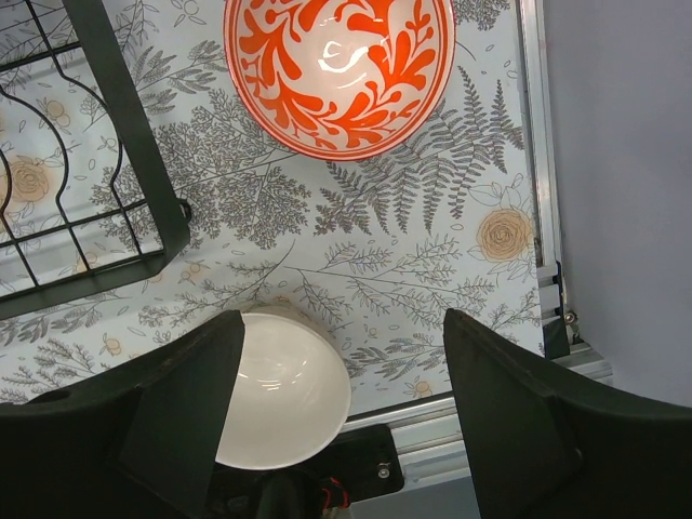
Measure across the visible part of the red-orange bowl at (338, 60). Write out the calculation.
Physical span ≈ 10.9 cm
Edges: (233, 80), (446, 80)
Span in pixels = 446 − 233 = 213 px
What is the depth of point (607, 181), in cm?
28.4
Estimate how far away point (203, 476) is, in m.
0.110
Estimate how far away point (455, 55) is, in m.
0.269
